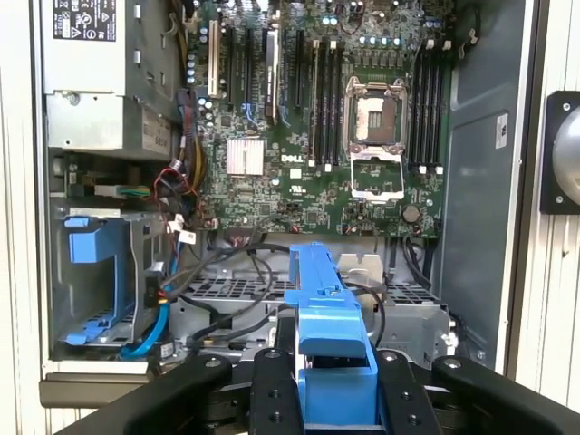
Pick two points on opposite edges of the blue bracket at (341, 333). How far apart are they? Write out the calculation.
Real size ≈ 2.0 cm
Endpoints: (298, 340), (365, 330)
Size in pixels = √((365 − 298)² + (340 − 330)²) = 68 px
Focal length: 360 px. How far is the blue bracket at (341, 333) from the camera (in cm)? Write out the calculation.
Distance from the camera = focal length × real size / size in pixels = 360 × 2.0 / 68 = 10.6 cm
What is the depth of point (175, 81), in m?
0.417
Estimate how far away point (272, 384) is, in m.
0.095
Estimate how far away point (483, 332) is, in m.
0.345
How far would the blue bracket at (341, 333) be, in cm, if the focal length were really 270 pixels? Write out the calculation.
Distance from the camera = focal length × real size / size in pixels = 270 × 2.0 / 68 = 7.9 cm
